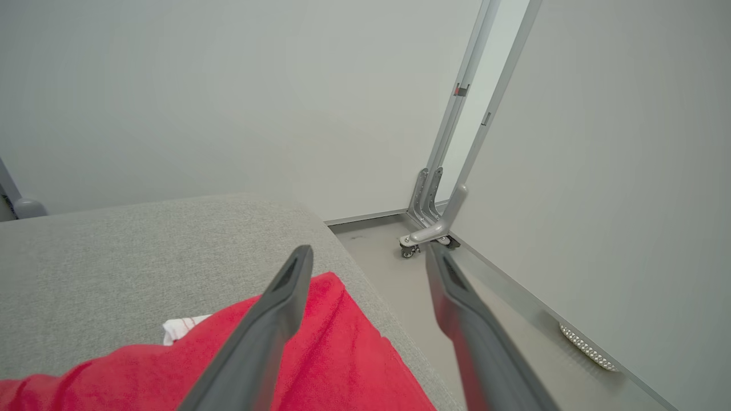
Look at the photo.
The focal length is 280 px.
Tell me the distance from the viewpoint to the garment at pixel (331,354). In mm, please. 191
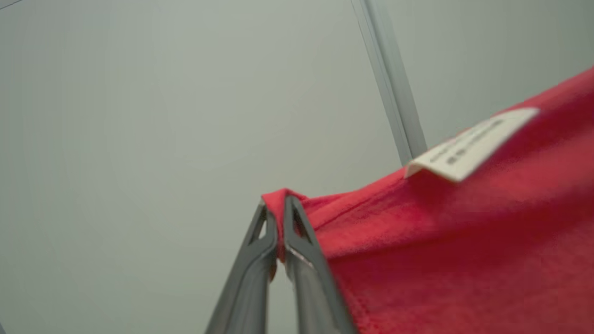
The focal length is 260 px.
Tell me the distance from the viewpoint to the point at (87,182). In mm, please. 498
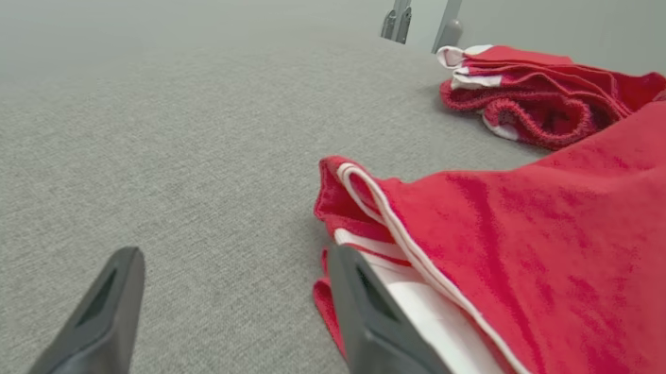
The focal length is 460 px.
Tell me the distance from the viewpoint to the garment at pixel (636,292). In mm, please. 183
